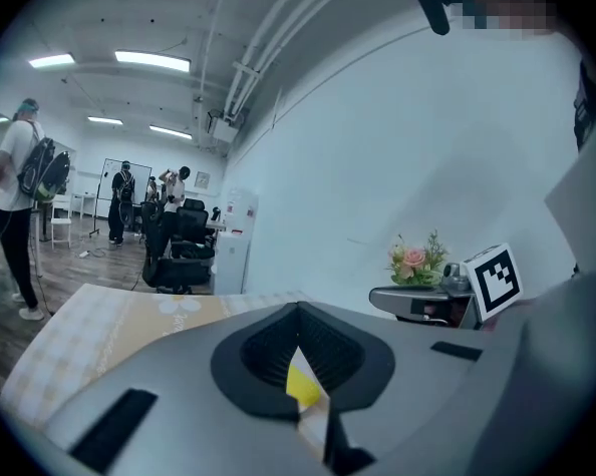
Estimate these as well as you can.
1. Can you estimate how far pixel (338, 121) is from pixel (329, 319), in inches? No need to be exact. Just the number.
35
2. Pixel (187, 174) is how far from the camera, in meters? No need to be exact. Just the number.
1.93
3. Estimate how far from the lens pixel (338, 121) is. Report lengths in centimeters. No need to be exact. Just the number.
65
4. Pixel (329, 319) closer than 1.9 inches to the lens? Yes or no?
no
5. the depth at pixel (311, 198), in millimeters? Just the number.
772
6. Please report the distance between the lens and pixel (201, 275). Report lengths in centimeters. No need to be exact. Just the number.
115
